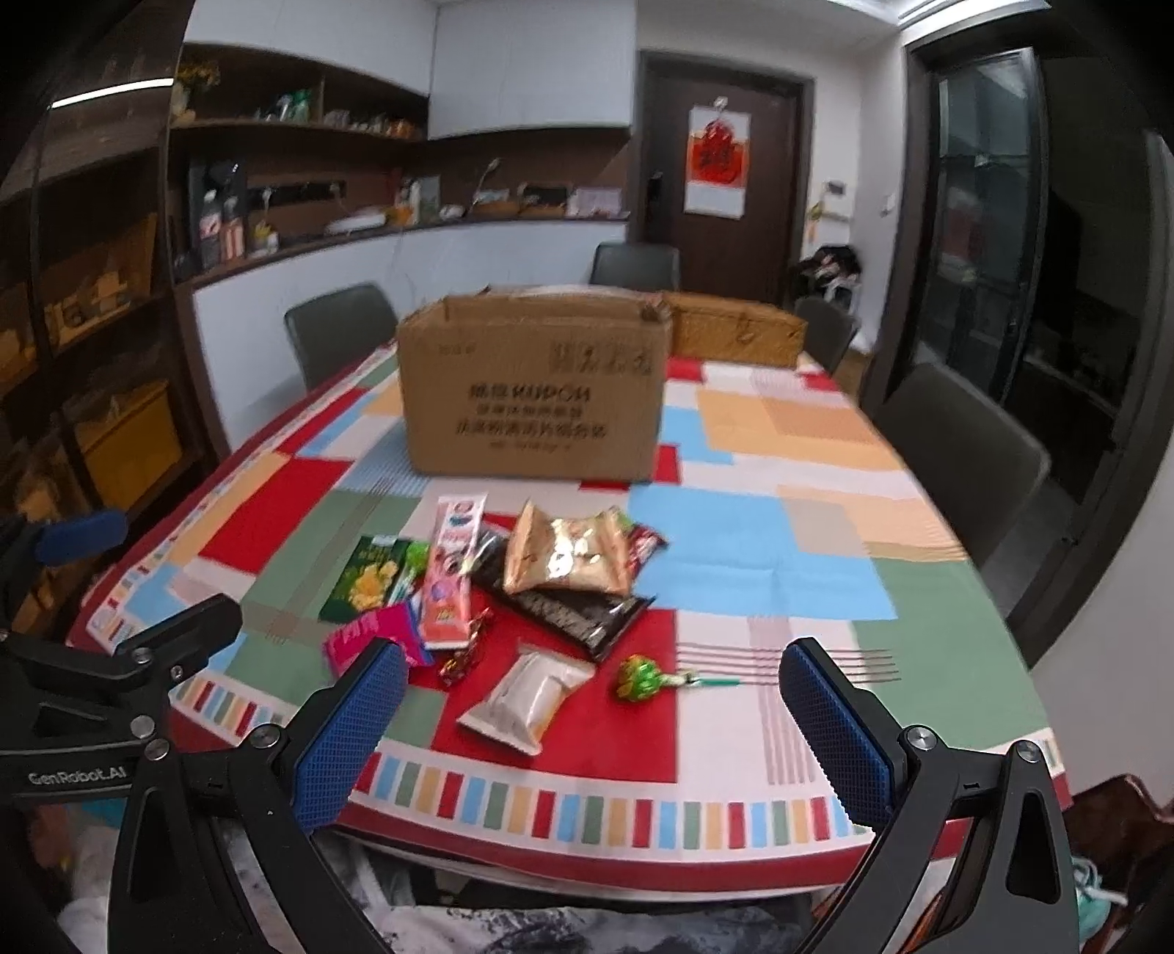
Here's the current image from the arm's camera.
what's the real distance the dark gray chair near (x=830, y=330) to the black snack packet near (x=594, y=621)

0.914 meters

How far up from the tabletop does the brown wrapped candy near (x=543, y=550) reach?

0.053 meters

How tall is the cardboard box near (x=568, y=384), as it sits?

0.150 meters

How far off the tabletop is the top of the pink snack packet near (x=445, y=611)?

0.042 meters

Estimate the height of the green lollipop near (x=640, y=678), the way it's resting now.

0.025 meters

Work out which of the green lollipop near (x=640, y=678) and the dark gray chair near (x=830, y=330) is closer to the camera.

the green lollipop

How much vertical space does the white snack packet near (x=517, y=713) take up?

0.028 meters

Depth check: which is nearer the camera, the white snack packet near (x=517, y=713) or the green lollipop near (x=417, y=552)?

the white snack packet

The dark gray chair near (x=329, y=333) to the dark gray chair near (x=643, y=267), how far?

1.349 meters

